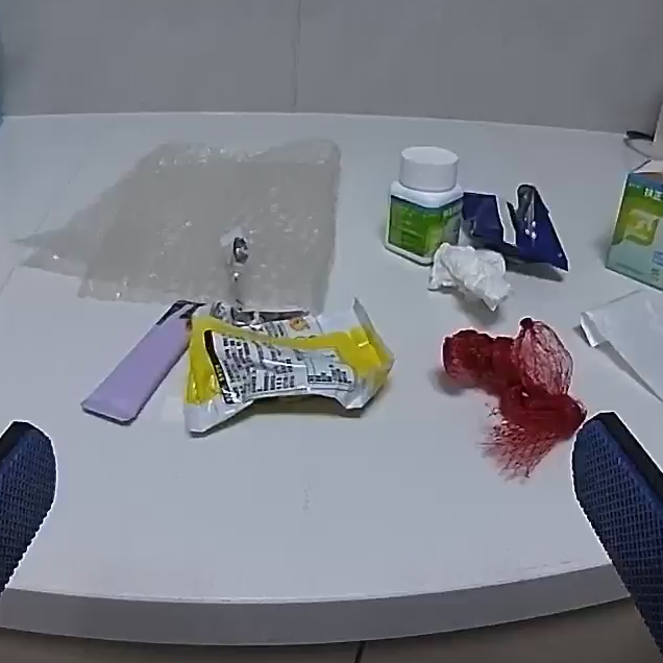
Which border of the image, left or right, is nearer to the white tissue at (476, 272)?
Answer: right
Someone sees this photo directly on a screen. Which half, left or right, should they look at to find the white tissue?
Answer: right
